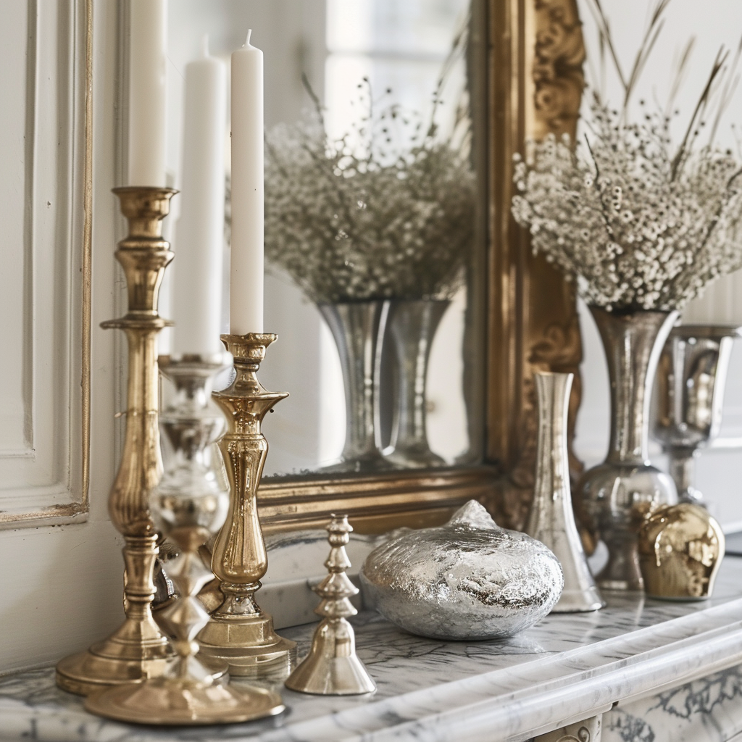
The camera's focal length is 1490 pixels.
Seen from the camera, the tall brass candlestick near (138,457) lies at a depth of 0.93 m.
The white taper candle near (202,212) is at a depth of 0.86 m.
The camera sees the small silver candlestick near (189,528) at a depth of 0.85 m.
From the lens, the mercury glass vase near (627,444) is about 1.35 m away.
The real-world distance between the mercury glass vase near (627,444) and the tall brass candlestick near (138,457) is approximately 0.57 m.
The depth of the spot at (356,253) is 1.26 m.
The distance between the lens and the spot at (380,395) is 1.27 m.
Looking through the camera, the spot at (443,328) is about 1.34 m away.
